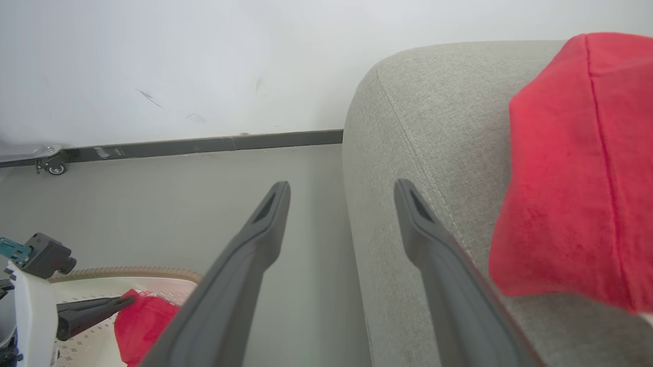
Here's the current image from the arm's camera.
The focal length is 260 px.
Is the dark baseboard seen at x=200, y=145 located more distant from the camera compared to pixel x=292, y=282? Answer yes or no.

Yes

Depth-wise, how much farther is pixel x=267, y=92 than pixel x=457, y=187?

Roughly 481 mm.

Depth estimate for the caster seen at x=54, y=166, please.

It's roughly 720 mm from the lens.

